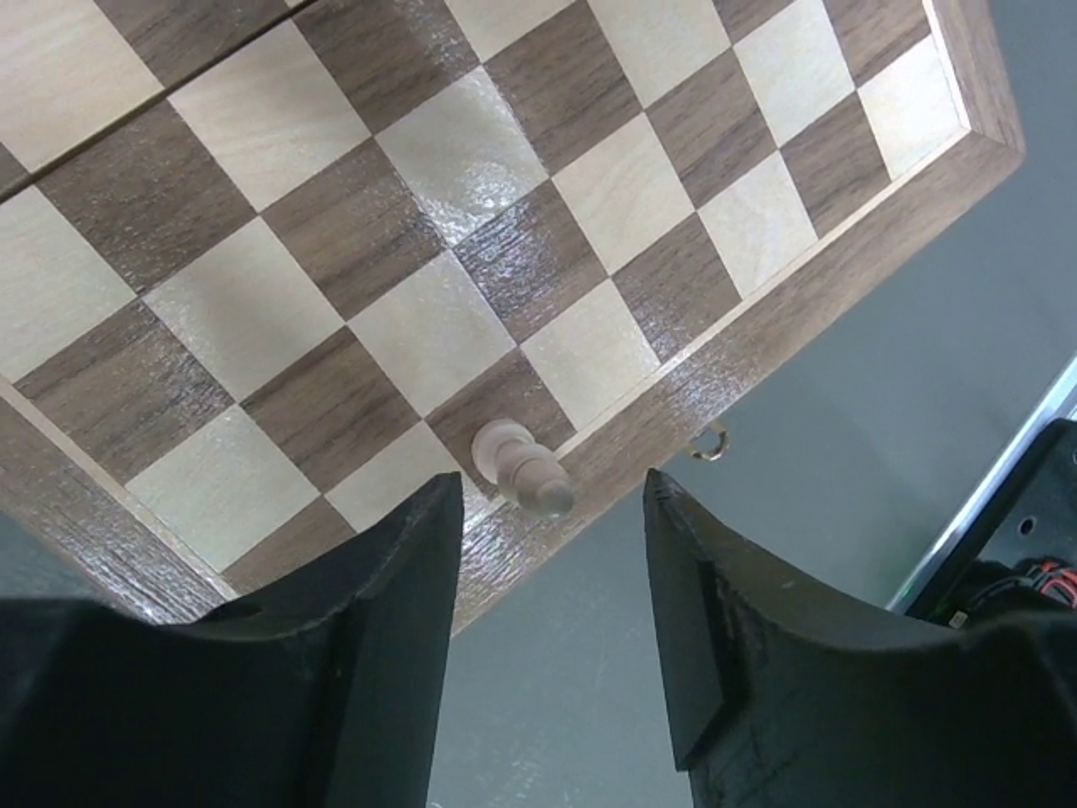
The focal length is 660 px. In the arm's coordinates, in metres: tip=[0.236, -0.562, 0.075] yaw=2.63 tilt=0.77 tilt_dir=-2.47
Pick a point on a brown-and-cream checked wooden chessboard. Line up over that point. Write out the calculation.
Brown-and-cream checked wooden chessboard: at (421, 253)
Going straight down, the gripper lands at: (551, 489)
Offset right in the image ≈ -0.023 m
Offset up in the image ≈ 0.054 m
Image right, in the arm's axes = (cos(yaw), sin(yaw)) = (cos(2.63), sin(2.63)) = (-0.872, 0.490)
Image up, in the arm's axes = (-sin(yaw), cos(yaw)) = (-0.490, -0.872)
Move = offset right × image right + offset up × image up = -0.023 × (-0.872, 0.490) + 0.054 × (-0.490, -0.872) = (-0.006, -0.058) m
Goal = tip + move = (0.236, -0.562) + (-0.006, -0.058) = (0.230, -0.620) m
Length of the move = √((-0.006)² + (-0.058)²) = 0.058 m
Lined up to begin with (within 0.02 m)? 0.058 ≥ 0.02, so no
